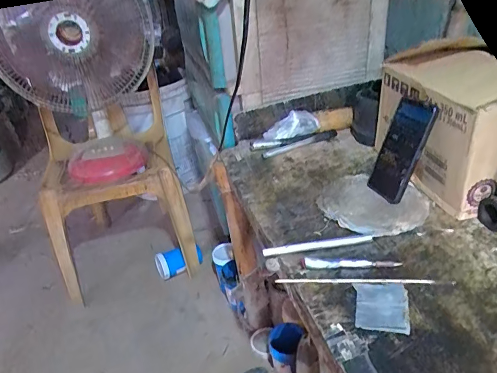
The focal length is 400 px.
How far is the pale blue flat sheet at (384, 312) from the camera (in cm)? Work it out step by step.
Edge pixels: (355, 309), (409, 309)
Actual size across the line of sight ≈ 6.5 cm
Size in the image = 409 - 355 = 54 px
Depth = focal length × actual size / size in the image = 400 × 6.5 / 54 = 48.1 cm
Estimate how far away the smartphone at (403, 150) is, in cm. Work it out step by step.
Edge pixels: (423, 101), (382, 197)
Actual size across the line of sight ≈ 16.9 cm
Size in the image = √((423 - 382)² + (197 - 101)²) = 104 px
Depth = focal length × actual size / size in the image = 400 × 16.9 / 104 = 65.0 cm
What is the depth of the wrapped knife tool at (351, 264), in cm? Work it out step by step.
Edge pixels: (300, 263), (402, 263)
Actual size across the line of sight ≈ 14.0 cm
Size in the image = 402 - 300 = 102 px
Depth = focal length × actual size / size in the image = 400 × 14.0 / 102 = 54.9 cm
